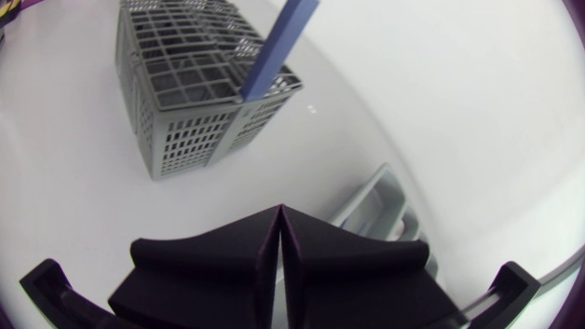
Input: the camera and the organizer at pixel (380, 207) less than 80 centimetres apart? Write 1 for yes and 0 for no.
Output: 1
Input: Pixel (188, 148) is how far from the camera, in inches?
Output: 7 inches
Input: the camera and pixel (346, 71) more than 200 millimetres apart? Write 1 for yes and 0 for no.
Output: 1
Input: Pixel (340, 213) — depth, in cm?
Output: 25 centimetres
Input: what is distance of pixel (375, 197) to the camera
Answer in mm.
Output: 399 millimetres
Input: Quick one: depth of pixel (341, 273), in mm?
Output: 40 millimetres
